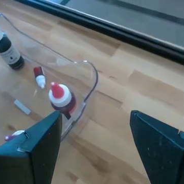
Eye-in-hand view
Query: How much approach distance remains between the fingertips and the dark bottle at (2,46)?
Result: About 22.1 cm.
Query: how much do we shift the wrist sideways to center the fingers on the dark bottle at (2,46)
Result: About 16.2 cm left, I think.
